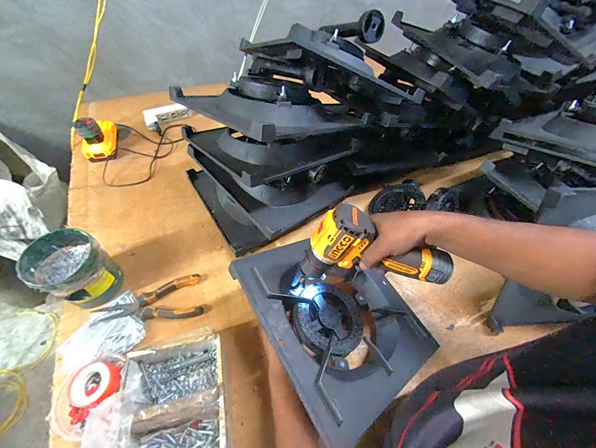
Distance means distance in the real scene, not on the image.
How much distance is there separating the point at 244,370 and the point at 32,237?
0.866m

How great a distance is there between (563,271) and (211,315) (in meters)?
0.556

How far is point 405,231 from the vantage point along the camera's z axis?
0.371 m

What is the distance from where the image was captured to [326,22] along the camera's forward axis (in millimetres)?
1003

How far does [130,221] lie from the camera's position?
2.180 ft

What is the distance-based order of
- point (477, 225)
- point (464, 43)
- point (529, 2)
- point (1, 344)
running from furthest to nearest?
point (1, 344)
point (464, 43)
point (529, 2)
point (477, 225)

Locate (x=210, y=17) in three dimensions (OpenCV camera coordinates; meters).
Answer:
(-0.283, -0.666, 0.881)

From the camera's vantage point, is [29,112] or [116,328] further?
[29,112]

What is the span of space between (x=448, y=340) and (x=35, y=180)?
1.291 metres

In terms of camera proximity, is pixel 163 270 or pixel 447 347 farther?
pixel 163 270

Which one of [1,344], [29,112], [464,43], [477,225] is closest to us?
[477,225]

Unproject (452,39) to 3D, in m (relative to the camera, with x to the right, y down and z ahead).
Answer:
(0.325, -0.388, 0.574)

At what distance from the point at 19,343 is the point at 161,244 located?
1.189m

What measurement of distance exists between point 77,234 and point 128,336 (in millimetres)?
215

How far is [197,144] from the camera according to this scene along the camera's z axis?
0.596 meters

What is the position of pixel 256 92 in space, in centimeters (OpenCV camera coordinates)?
(-7.4, -23.4, 48.4)

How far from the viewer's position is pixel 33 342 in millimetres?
1227

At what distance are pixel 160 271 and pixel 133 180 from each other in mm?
304

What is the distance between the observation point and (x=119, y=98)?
918 mm

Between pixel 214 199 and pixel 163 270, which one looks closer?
pixel 163 270

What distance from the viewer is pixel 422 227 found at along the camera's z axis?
0.367m

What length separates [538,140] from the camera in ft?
1.933

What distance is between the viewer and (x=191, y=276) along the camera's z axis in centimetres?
57.5
